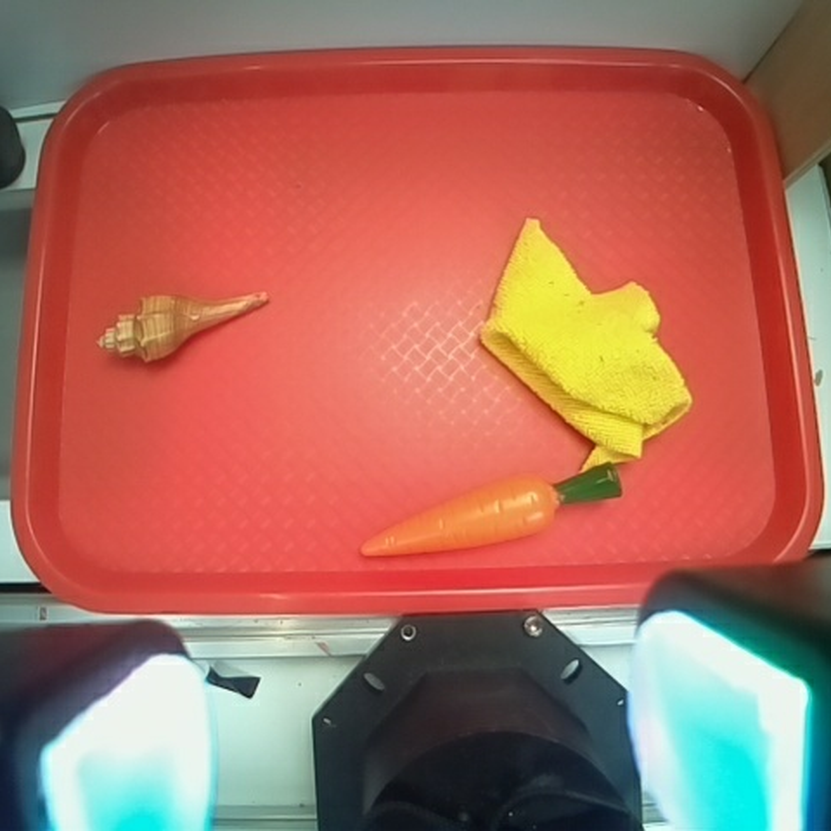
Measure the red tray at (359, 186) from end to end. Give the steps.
True span ~ 40.6 cm
Opposite edges: (23, 337), (800, 324)
Span in pixels = sqrt((800 - 23)**2 + (337 - 324)**2) = 777 px
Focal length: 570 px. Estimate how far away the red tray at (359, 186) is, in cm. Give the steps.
Distance = focal length * true span / span in pixels = 570 * 40.6 / 777 = 29.8 cm
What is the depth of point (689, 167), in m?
0.312
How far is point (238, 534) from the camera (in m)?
0.288
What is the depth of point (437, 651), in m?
0.269
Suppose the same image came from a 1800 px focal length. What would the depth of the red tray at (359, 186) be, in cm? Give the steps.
Distance = focal length * true span / span in pixels = 1800 * 40.6 / 777 = 94.1 cm
